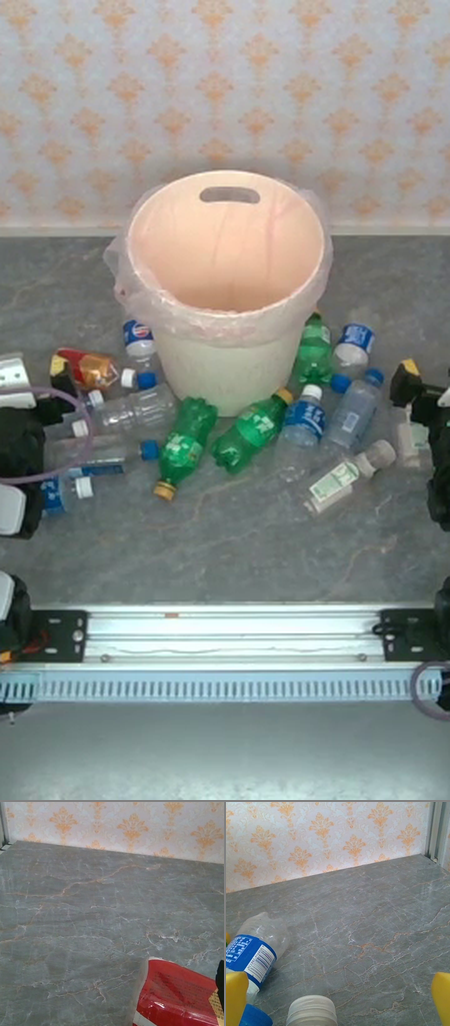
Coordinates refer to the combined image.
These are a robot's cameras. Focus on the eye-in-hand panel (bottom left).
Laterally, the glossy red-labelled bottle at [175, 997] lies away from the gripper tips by 51 mm right.
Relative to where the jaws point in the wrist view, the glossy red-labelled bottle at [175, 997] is 59 mm down.
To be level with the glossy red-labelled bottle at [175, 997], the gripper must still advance 38 mm.
